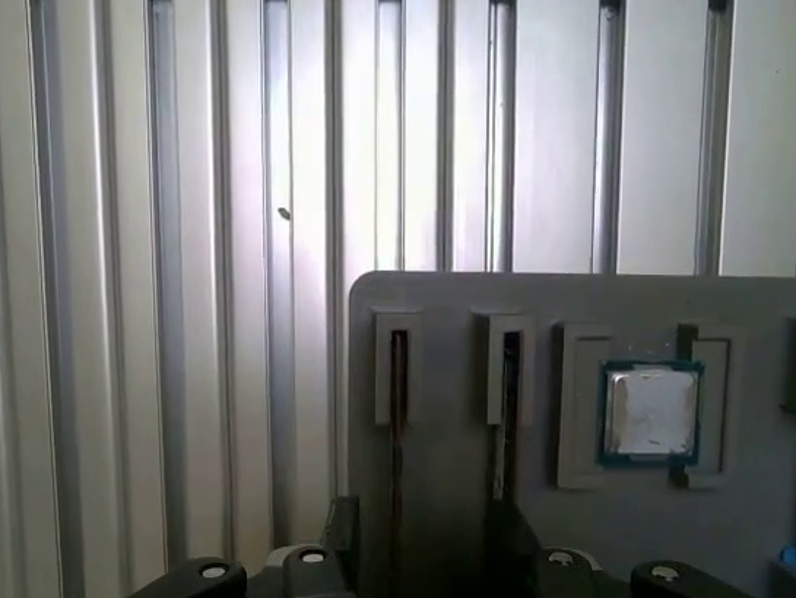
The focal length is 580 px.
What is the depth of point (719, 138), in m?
0.208
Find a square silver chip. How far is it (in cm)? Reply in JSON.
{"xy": [652, 401], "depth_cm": 19.7}
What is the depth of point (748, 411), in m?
0.211
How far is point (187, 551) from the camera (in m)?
0.218
